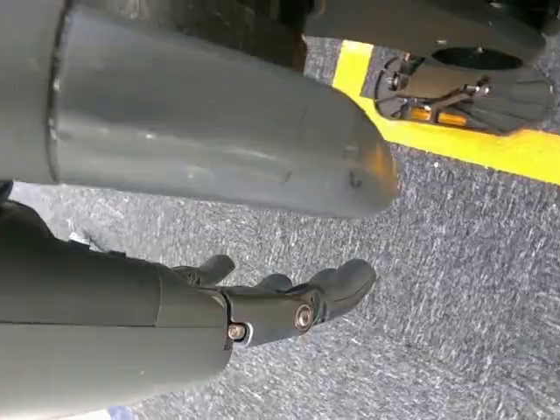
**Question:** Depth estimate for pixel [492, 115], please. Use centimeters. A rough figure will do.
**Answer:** 49 centimeters

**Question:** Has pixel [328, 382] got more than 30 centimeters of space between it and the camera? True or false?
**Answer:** True

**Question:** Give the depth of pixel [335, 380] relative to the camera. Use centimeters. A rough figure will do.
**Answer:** 67 centimeters

